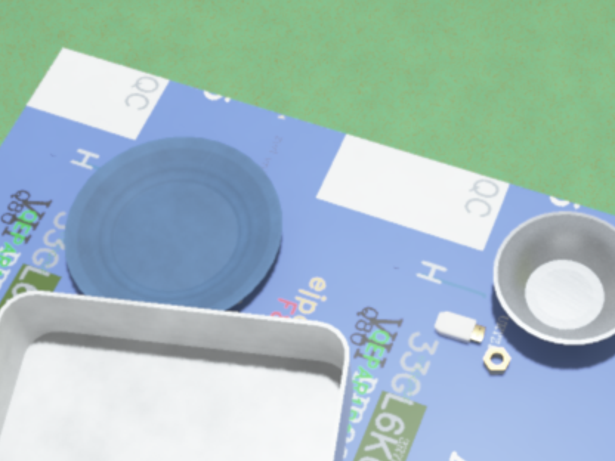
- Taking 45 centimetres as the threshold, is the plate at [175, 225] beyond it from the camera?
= yes
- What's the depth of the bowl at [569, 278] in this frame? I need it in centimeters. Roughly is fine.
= 103
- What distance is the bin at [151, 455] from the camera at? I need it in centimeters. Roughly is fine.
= 98
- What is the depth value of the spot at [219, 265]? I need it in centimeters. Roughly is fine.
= 106
